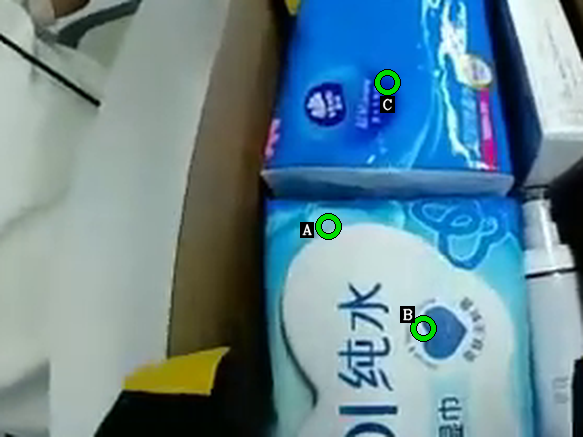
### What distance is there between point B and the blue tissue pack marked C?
Approximately 99 mm.

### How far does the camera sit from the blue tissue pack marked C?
Approximately 170 mm.

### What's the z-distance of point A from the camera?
Approximately 158 mm.

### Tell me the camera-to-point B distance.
Approximately 130 mm.

